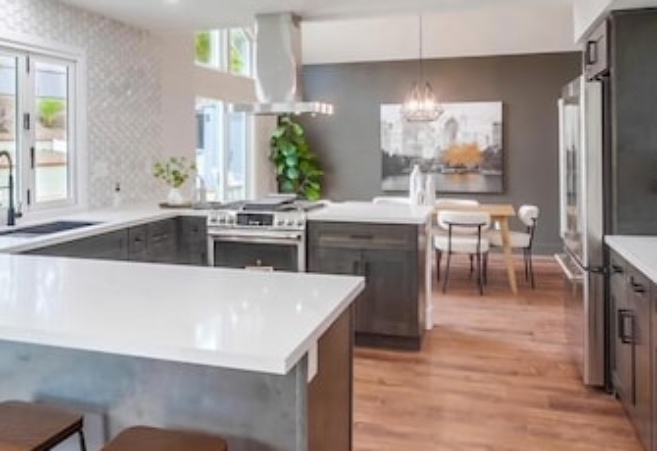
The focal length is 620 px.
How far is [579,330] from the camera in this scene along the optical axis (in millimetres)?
3840

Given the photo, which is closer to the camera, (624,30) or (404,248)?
(624,30)

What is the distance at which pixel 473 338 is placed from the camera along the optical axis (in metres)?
4.63

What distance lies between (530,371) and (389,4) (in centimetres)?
255

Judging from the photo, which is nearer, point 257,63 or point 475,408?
point 475,408

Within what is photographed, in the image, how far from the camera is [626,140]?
3.15 m

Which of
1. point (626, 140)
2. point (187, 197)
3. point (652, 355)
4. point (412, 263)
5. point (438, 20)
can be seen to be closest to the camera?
point (652, 355)

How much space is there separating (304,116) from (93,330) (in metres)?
7.02

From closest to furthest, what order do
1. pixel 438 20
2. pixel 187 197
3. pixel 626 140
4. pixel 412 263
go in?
pixel 626 140
pixel 412 263
pixel 187 197
pixel 438 20

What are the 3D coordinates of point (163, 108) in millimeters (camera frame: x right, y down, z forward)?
(-1475, -1045, 5305)

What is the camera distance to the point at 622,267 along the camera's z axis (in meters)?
3.08

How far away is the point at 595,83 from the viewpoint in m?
3.33

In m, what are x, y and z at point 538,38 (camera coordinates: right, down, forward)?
(2.46, -2.25, 7.48)

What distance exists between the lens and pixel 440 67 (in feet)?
25.9

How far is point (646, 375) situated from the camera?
2.78 meters

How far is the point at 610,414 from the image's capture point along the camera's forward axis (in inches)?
132

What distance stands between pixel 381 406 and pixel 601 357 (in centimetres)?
121

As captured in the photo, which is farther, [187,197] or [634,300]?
[187,197]

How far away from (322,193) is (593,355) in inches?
207

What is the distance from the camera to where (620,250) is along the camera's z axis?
3.00 metres

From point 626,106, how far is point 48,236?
2977 millimetres

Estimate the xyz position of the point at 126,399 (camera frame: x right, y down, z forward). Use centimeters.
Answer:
(-60, 50, 182)

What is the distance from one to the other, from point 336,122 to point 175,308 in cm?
680
